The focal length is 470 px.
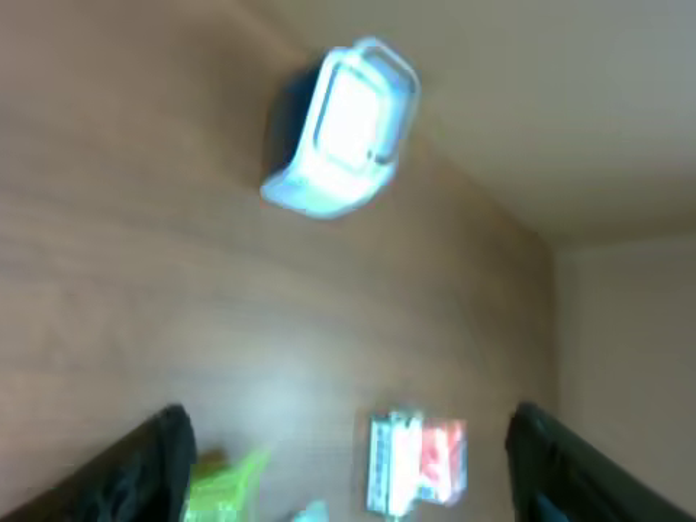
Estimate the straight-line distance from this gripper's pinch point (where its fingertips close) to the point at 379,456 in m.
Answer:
0.412

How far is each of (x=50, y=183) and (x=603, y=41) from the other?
48.4 cm

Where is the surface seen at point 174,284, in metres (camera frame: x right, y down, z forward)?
(-0.122, 0.017, 0.333)

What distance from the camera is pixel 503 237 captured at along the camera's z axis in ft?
2.518

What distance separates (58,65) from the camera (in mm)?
289

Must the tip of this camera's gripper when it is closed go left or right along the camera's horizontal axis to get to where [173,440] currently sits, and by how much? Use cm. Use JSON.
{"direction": "left", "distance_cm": 3.2}

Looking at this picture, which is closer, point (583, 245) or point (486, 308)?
point (486, 308)

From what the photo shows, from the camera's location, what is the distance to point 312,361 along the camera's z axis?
0.424 metres

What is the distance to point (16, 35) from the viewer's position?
0.900ft

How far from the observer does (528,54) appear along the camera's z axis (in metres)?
0.471

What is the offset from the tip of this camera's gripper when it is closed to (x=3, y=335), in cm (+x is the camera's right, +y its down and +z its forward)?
(-18.7, 0.7, 16.0)

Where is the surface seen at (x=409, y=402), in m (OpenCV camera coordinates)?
(0.070, 0.159, 0.529)

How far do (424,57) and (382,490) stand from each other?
44.3cm

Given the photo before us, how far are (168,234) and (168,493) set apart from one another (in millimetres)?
274

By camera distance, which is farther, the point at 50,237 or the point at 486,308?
the point at 486,308

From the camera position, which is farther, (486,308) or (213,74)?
(486,308)

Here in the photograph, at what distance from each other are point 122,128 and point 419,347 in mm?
387

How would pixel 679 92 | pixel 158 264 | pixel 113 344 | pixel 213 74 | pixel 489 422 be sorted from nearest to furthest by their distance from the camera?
1. pixel 113 344
2. pixel 158 264
3. pixel 213 74
4. pixel 679 92
5. pixel 489 422

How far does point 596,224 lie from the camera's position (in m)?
0.838

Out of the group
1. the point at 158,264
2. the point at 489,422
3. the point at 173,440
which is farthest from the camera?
the point at 489,422

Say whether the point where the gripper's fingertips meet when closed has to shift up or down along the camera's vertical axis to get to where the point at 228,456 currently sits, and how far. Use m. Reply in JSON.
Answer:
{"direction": "down", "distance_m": 0.112}

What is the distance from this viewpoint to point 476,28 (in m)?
0.444

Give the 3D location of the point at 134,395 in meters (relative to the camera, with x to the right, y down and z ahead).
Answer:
(-0.138, 0.087, 0.304)

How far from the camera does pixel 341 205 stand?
445mm

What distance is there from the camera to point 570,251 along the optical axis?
965 millimetres

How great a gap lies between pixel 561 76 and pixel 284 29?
293 millimetres

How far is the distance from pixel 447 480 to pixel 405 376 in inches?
4.50
